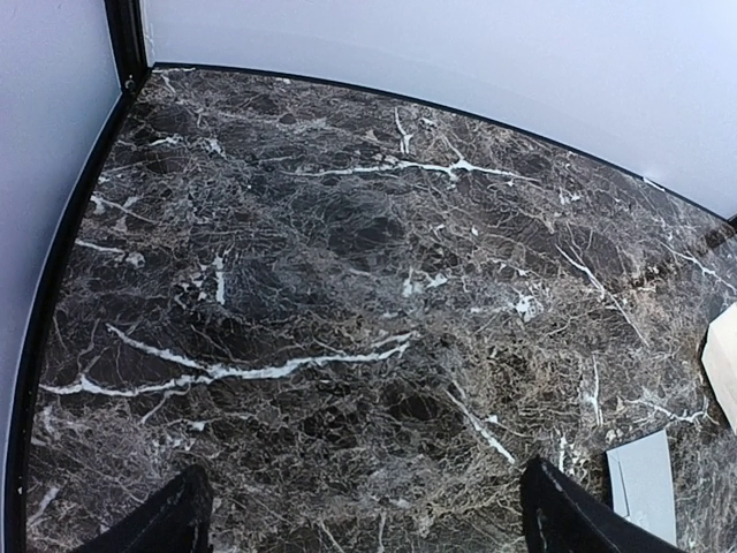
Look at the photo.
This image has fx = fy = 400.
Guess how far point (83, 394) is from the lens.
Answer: around 0.222 m
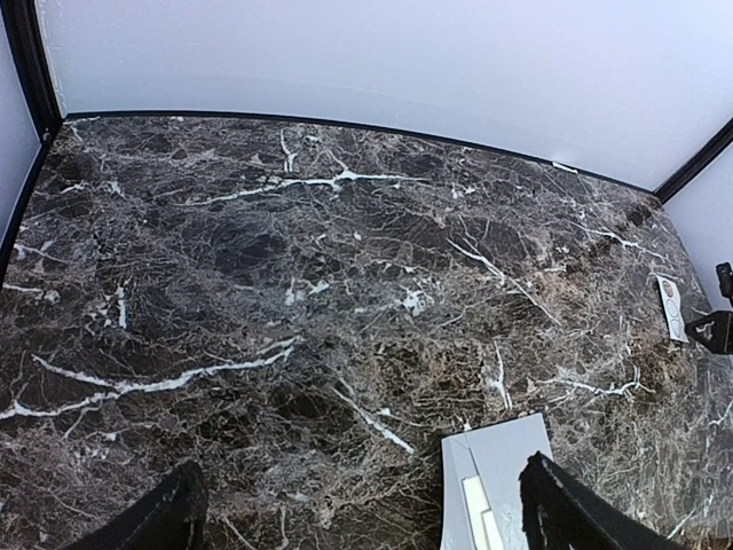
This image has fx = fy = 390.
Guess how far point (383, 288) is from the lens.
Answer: around 0.372 m
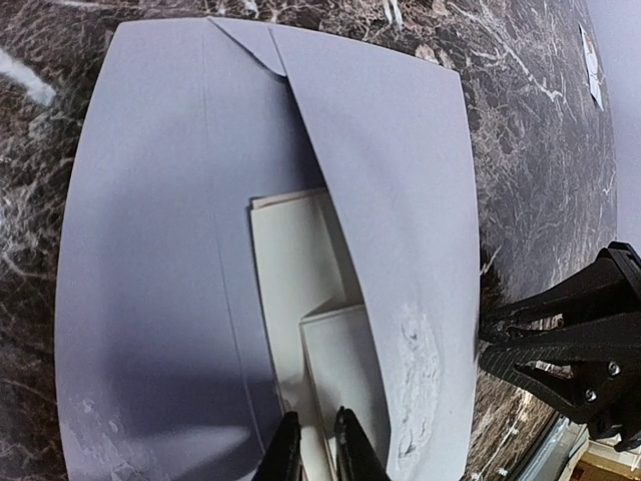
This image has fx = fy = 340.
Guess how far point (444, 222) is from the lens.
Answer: around 0.123 m
